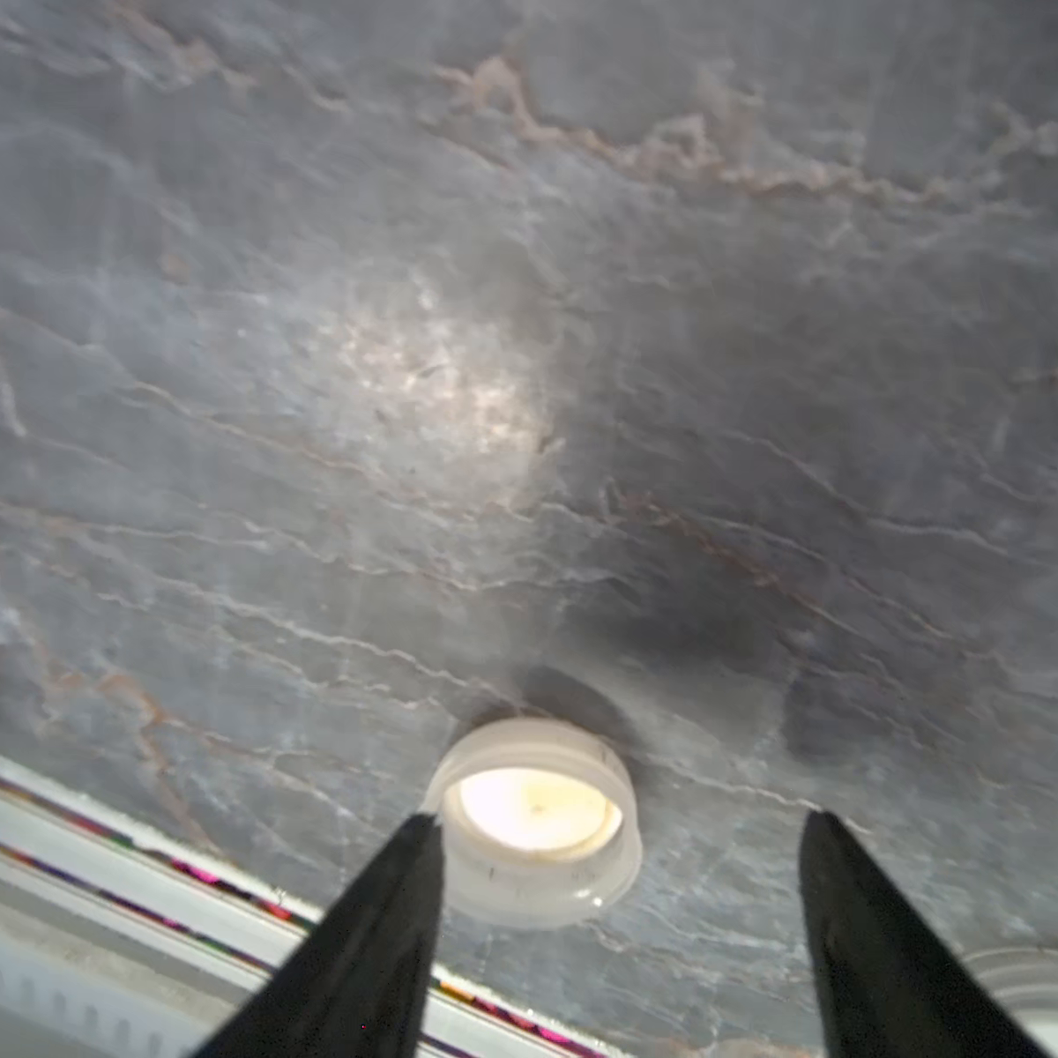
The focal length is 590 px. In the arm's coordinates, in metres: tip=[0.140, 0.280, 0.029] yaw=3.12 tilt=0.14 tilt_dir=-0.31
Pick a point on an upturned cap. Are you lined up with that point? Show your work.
Upturned cap: pixel (535, 826)
Going straight down, the gripper lands at: (633, 765)
Gap right in the image ≈ -0.020 m
Gap up in the image ≈ -0.018 m
Image right, in the arm's axes = (cos(yaw), sin(yaw)) = (cos(3.12), sin(3.12)) = (-1.000, 0.022)
Image up, in the arm's axes = (-sin(yaw), cos(yaw)) = (-0.022, -1.000)
Move = gap right · image right + gap up · image up = -0.020 · (-1.000, 0.022) + (-0.018) · (-0.022, -1.000) = (0.020, 0.018) m
Goal = tip + move = (0.140, 0.280) + (0.020, 0.018) = (0.160, 0.298) m
Distance to move = √(0.020² + 0.018²) = 0.027 m
Lined up (within 0.02 m)? 0.027 ≥ 0.02, so no
